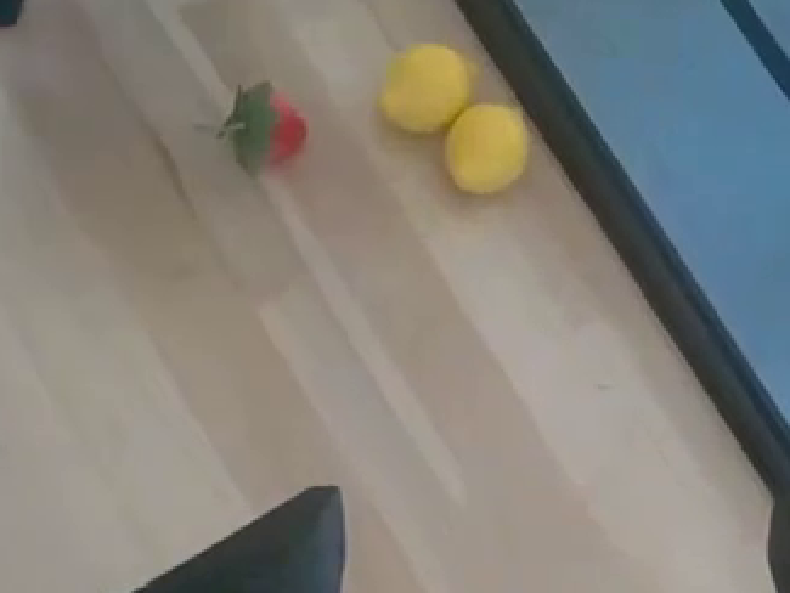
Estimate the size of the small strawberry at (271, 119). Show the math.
Physical span ≈ 3.6 cm
Opposite edges: (233, 145), (293, 105)
Span in the image = √((293 - 233)² + (145 - 105)²) = 72 px
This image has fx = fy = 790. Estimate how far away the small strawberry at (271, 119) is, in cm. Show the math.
Distance from the camera = focal length · physical span / span in the image = 790 · 3.6 / 72 = 39.5 cm
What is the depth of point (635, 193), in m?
0.446
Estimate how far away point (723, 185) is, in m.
1.637
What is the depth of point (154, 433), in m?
0.345
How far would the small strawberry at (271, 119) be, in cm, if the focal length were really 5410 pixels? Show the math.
Distance from the camera = focal length · physical span / span in the image = 5410 · 3.6 / 72 = 270.5 cm
